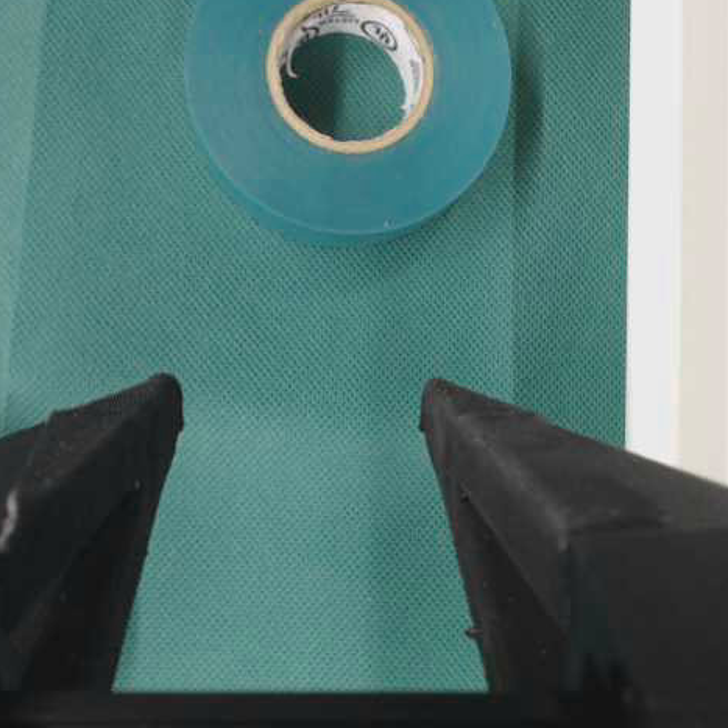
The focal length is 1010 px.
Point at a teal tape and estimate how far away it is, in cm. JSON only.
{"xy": [325, 197], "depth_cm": 21.8}
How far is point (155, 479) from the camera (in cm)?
13.9
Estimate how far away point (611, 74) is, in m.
0.245
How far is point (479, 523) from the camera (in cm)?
13.2
